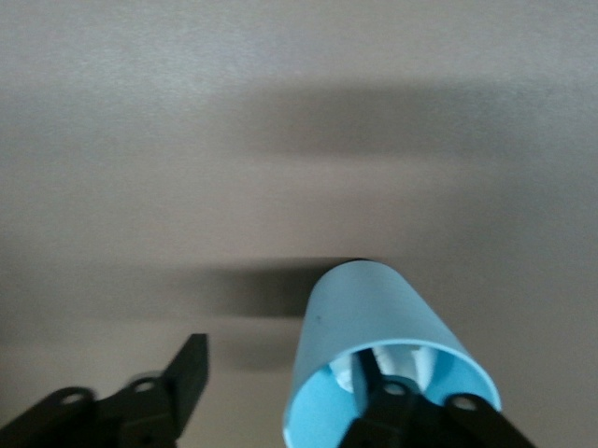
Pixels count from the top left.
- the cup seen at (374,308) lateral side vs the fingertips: right
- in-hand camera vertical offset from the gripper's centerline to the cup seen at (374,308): up: 3.3 centimeters
